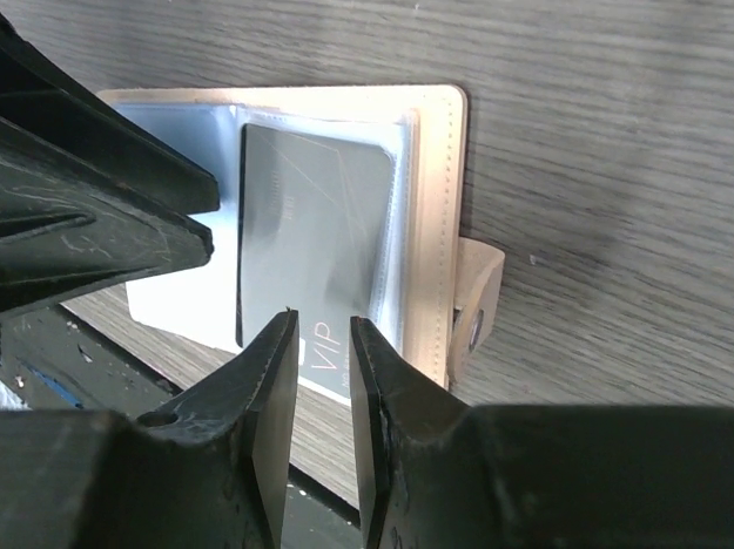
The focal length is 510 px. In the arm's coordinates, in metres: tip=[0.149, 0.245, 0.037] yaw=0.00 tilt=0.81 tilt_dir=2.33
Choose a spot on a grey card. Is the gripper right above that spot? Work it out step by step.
Grey card: at (317, 178)
Where the gripper would land: (353, 307)
Gap right in the image ≈ -0.013 m
Gap up in the image ≈ 0.040 m
Image right, in the arm's axes = (cos(yaw), sin(yaw)) = (cos(0.00), sin(0.00)) = (1.000, 0.000)
Image up, in the arm's axes = (-sin(yaw), cos(yaw)) = (0.000, 1.000)
Move = gap right * image right + gap up * image up = -0.013 * (1.000, 0.000) + 0.040 * (0.000, 1.000) = (-0.013, 0.040) m
Target = tip + move = (0.149, 0.245) + (-0.013, 0.040) = (0.136, 0.285) m
Length of the move = sqrt((-0.013)^2 + 0.040^2) = 0.042 m
Lined up (within 0.02 m)? 0.042 >= 0.02, so no
